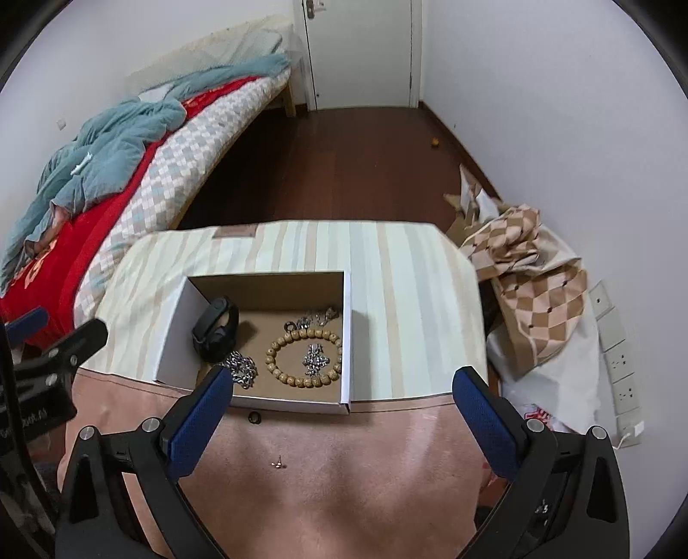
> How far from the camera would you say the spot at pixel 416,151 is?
Its depth is about 134 centimeters.
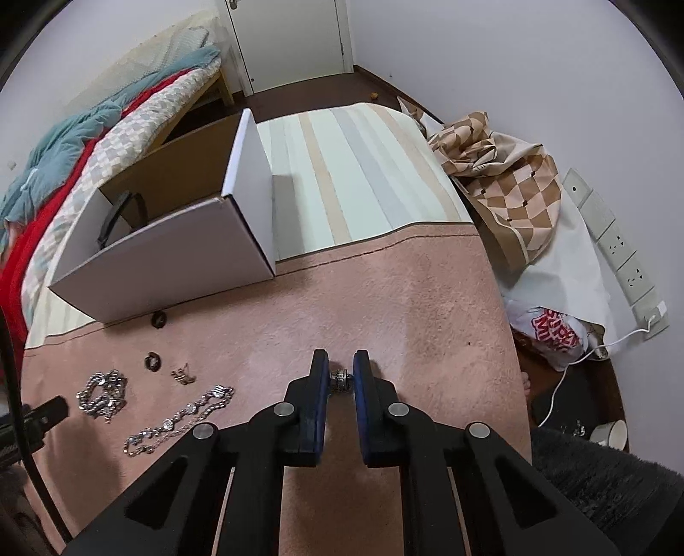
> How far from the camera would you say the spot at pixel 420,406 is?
Its depth is about 12 centimeters.
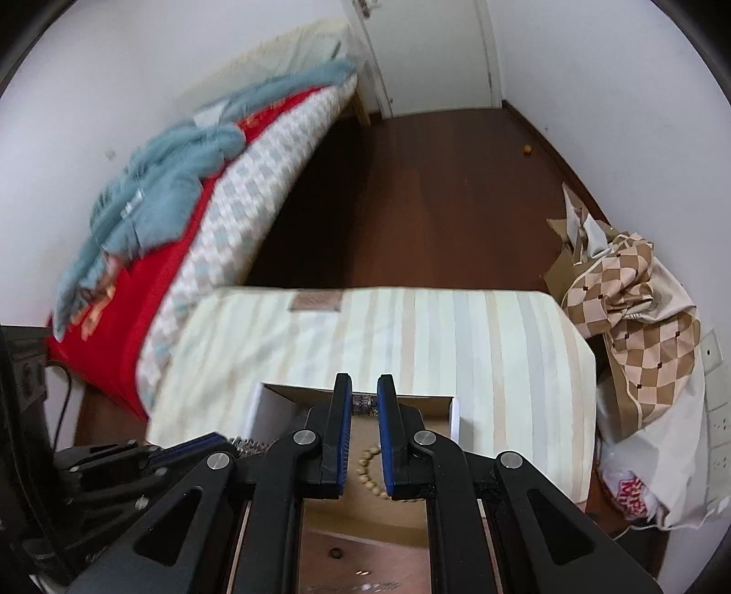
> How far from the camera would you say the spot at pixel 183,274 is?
Its depth is about 48 centimeters.
